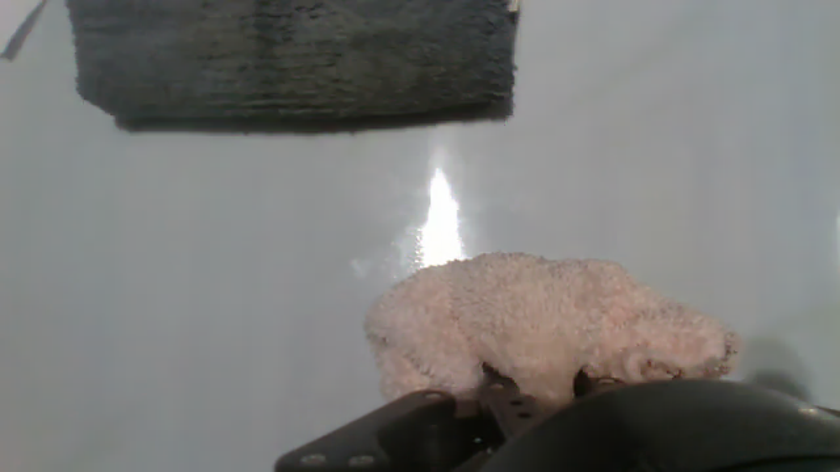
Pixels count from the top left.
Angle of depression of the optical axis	78 degrees
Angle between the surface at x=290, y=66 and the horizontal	23 degrees
